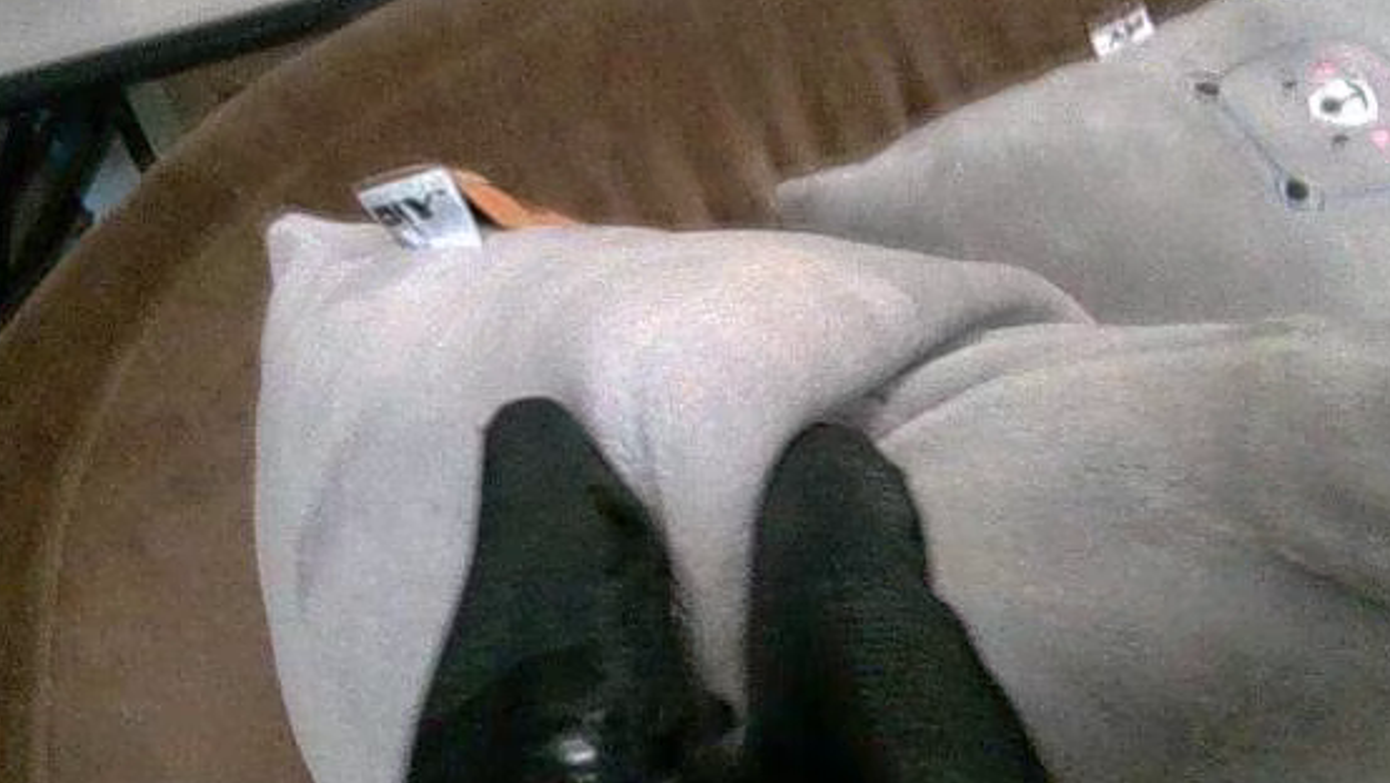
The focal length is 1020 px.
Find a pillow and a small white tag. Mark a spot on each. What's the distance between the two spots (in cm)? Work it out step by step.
Pillow: at (1208, 171), depth ≈ 37.2 cm
Small white tag: at (420, 207), depth ≈ 19.4 cm
Gap across the image ≈ 26.0 cm
Depth gap = 37.2 - 19.4 = 17.8 cm
Distance = sqrt(gap across the image^2 + depth gap^2) = sqrt(26.0^2 + 17.8^2) = 31.5 cm
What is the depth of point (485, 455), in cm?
8.5
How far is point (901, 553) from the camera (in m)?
0.070
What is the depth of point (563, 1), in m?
0.493
